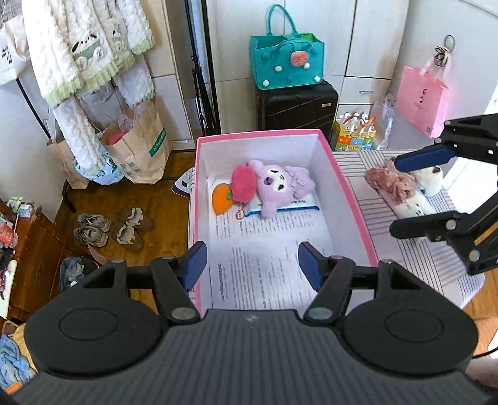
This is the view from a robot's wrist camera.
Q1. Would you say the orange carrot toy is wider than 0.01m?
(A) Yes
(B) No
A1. A

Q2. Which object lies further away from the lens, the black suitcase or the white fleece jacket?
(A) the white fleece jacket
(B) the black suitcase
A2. B

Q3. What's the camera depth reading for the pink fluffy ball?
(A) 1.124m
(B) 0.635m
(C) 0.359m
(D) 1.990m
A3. C

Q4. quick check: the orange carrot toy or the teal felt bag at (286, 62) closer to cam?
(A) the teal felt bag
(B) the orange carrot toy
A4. B

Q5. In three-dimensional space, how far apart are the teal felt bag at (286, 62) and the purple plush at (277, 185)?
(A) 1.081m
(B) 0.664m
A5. B

